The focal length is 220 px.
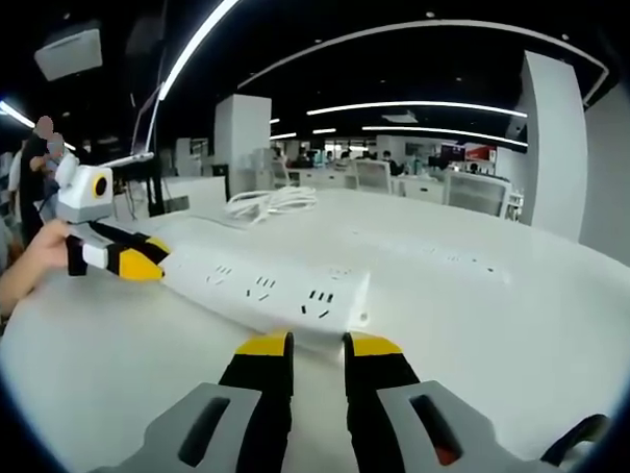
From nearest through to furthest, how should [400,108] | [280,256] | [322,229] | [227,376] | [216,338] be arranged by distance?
[227,376] → [216,338] → [280,256] → [322,229] → [400,108]

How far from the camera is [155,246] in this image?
211 millimetres

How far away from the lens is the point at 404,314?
0.179 metres

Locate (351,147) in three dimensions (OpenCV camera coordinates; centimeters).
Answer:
(88.0, -217.4, 503.6)

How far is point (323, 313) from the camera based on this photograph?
0.147m

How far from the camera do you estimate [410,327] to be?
16.1 cm

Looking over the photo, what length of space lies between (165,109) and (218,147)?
2026 mm

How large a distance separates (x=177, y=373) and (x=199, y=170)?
5.717 metres

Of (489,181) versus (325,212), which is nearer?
(325,212)

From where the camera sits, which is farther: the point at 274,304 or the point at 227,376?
the point at 274,304

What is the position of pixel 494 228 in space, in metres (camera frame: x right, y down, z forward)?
(0.499, -0.024, 0.468)

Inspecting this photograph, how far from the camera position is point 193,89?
3.602 m

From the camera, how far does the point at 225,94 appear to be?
164.86 inches

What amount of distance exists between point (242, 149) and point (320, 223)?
460.4 centimetres

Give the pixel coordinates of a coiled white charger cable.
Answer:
(269, 203)

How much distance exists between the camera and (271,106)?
4.590m

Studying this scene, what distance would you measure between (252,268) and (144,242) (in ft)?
0.494

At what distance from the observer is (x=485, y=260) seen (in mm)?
278

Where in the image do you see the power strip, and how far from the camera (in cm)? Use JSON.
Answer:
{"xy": [262, 290], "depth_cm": 17.4}
